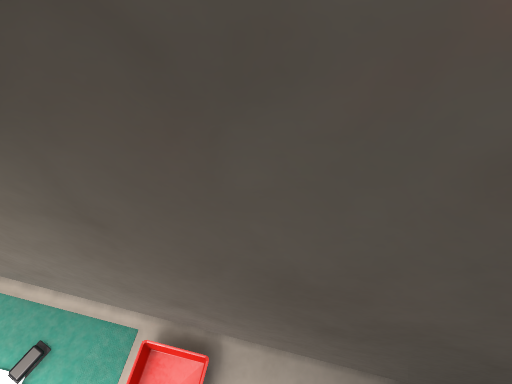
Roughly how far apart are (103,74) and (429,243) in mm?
672

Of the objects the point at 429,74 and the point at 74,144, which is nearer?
the point at 429,74

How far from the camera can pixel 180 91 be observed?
492 mm

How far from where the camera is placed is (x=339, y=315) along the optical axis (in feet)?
4.159

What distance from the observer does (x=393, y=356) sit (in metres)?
1.647

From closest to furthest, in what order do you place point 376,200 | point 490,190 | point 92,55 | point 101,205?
point 92,55 < point 490,190 < point 376,200 < point 101,205

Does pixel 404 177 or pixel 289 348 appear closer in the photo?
pixel 404 177

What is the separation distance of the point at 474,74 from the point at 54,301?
262.1 centimetres

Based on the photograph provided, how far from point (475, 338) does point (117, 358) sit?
1.968 meters

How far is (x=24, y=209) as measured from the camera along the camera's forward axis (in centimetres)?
106.9

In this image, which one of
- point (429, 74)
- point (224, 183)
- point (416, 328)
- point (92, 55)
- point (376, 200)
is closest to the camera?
point (429, 74)

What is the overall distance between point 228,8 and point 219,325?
1919 millimetres

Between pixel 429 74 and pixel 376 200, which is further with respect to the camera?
pixel 376 200

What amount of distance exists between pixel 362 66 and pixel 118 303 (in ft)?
7.215

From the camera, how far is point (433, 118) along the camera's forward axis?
0.432m

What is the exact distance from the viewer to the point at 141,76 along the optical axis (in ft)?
1.590

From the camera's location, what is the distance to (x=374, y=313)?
3.784 feet

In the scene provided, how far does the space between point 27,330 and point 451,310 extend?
2.400 metres

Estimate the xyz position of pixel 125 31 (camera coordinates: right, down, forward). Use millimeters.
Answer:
(-165, -203, 427)

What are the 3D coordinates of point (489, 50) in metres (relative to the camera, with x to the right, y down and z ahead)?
(0.240, -0.145, 0.347)

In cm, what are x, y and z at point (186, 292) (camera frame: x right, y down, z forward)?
(-31.0, 44.8, 150.4)

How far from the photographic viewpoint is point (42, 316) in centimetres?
220.2

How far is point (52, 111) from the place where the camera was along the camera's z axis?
60.3cm
